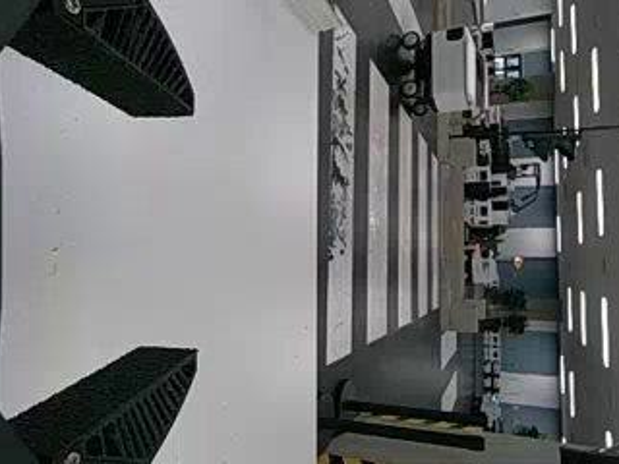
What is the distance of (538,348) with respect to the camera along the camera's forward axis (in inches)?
495.39

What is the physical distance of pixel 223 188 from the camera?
17.43 inches

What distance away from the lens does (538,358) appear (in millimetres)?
12538

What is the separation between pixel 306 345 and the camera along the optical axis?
59.6 centimetres

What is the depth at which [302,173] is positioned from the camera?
1.939 ft

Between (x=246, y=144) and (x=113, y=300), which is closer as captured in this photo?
(x=113, y=300)

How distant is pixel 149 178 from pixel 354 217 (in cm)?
263.8

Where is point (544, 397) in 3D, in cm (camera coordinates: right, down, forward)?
(728.7, 515.2, 1231.4)

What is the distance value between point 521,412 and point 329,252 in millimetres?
13128

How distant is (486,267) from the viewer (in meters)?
8.68

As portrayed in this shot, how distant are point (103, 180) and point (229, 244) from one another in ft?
0.50

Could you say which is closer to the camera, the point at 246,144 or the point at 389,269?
the point at 246,144

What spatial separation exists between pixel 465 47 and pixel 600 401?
23.939 feet

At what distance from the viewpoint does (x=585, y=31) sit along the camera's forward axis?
8.17 metres

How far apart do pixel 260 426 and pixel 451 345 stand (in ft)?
25.30

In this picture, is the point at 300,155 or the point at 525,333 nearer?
the point at 300,155

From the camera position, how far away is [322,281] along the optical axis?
2.44 m

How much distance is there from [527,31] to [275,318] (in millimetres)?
14016

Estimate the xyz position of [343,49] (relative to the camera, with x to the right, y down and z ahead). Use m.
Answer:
(0.230, -1.225, 2.790)

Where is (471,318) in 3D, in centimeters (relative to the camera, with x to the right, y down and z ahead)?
(251.1, 134.1, 630.9)

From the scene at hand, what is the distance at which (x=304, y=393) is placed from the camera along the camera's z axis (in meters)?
0.59

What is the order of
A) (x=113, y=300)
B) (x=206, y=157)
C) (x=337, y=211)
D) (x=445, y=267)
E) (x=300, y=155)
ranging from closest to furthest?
(x=113, y=300) < (x=206, y=157) < (x=300, y=155) < (x=337, y=211) < (x=445, y=267)

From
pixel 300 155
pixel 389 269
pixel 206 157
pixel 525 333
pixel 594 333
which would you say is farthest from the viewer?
pixel 525 333
